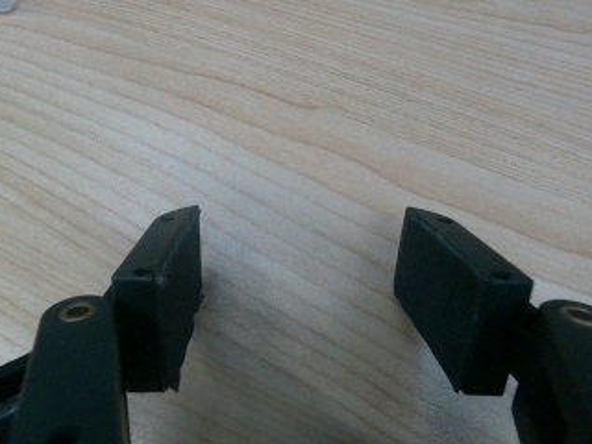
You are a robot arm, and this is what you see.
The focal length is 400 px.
Question: How far away does pixel x=265, y=121 sit from the point where this was shot, in centimeters? Tell me briefly.
Answer: Pixel x=265, y=121 has a depth from the camera of 13.8cm.

Question: Please report the distance between the lens and pixel x=26, y=211. Answer in centimeters. Tell me briefly.
Answer: Pixel x=26, y=211 appears at a camera distance of 11.3cm.

Question: I need to know which of pixel x=135, y=376 and pixel x=544, y=228 is farther from the camera. Tell me briefly.
Answer: Comparing pixel x=544, y=228 and pixel x=135, y=376, the more distant object is pixel x=544, y=228.

